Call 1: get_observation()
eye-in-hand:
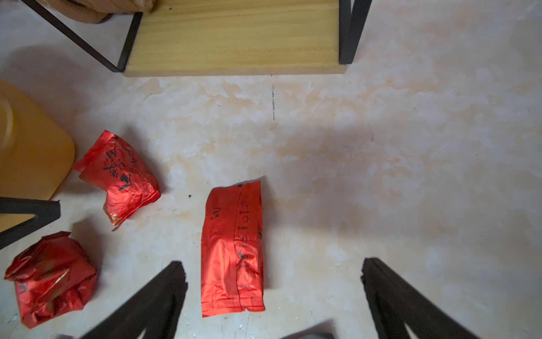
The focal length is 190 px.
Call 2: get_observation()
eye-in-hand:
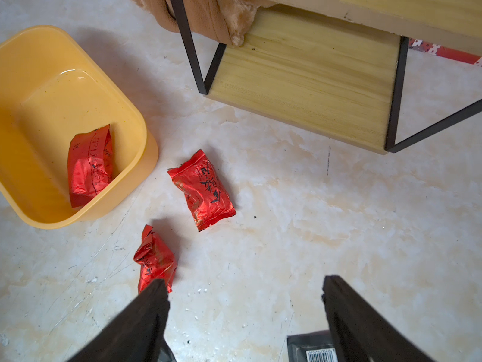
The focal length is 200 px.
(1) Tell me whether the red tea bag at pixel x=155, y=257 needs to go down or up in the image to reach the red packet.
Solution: Up.
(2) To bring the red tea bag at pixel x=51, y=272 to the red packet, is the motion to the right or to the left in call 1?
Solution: Right.
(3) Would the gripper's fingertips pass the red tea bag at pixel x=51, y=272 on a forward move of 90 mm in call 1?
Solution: Yes.
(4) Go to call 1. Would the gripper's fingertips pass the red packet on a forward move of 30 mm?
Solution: No.
